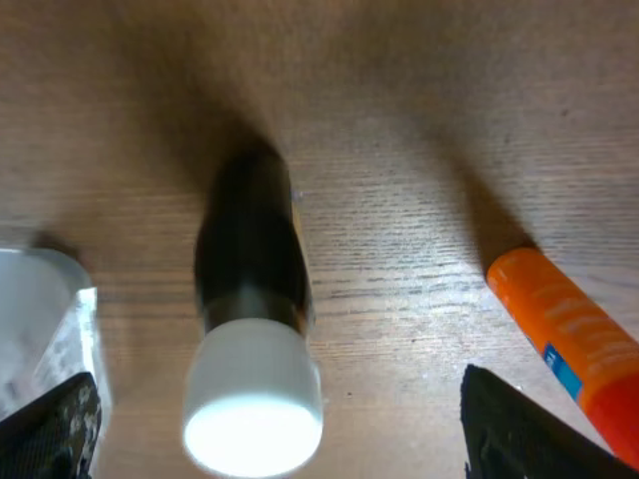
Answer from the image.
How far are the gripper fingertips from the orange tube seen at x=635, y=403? about 11.5 cm
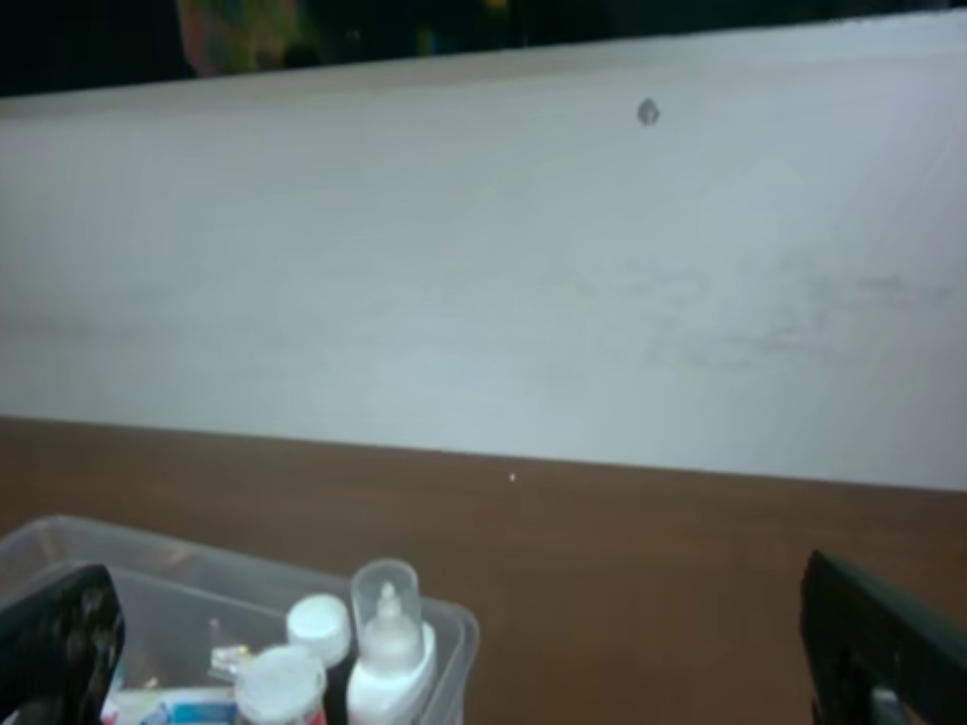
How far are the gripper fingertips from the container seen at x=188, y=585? about 36.7 cm
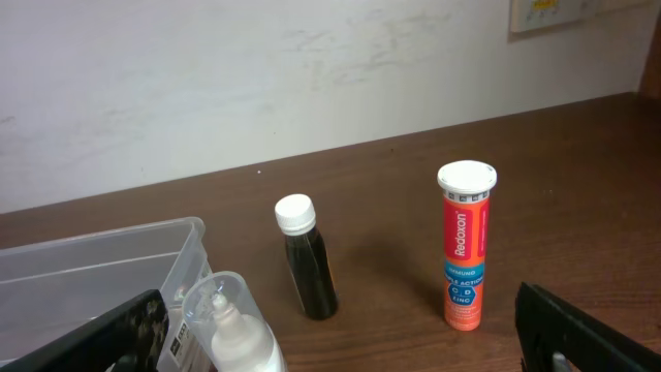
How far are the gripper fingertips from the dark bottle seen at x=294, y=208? about 16.4 cm
